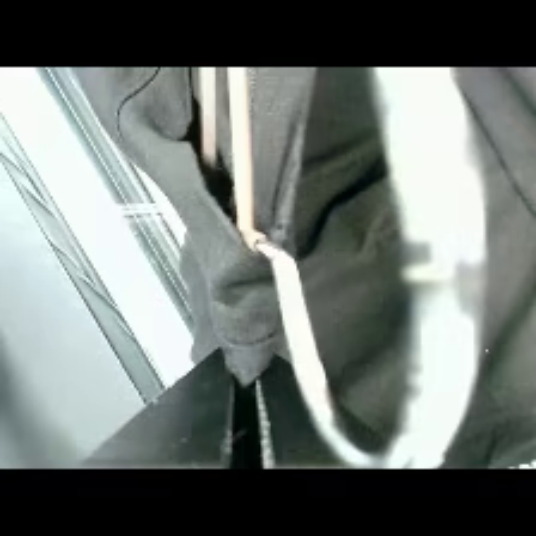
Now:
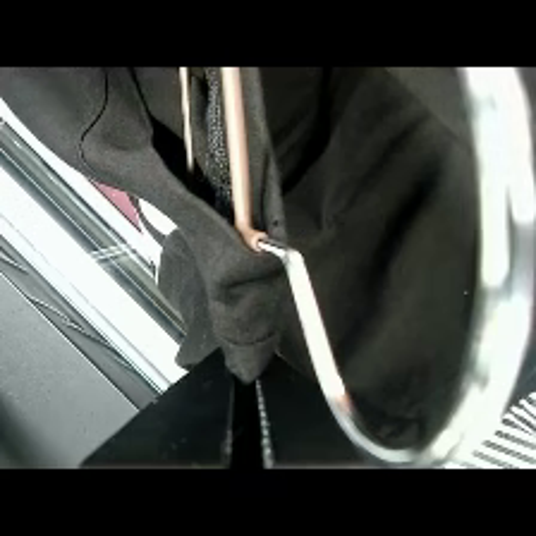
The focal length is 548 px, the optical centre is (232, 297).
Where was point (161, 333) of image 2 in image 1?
[172, 308]
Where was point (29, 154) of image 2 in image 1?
[83, 93]
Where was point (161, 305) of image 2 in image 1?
[179, 280]
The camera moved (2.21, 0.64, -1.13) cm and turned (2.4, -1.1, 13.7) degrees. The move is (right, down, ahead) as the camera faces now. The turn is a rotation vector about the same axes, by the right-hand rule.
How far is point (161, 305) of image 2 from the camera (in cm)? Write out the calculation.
Match in image 1: (179, 280)
Lens distortion: small
Corrected for the turn = (179, 280) rotated by (-2.4, 1.1, -13.7) degrees = (190, 315)
Shift in x = 190 − 161 = 29 px
Pixels from centre = 190 − 232 = -42 px
Depth = (focal length × move right − pixels from centre × move ahead) ÷ shift = (548 × 2.21 − (-42) × (-1.13)) ÷ 29 = (1211.08 − 47.46) ÷ 29 = 1163.62 ÷ 29 = 40.1 cm
